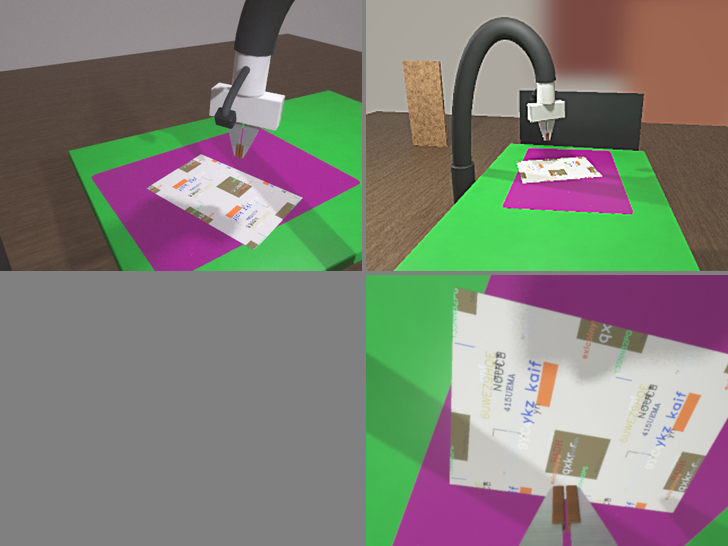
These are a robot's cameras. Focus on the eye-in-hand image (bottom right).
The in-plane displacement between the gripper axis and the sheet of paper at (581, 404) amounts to 0.021m to the right and 0.011m up.
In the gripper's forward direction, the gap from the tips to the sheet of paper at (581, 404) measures 0.118m.
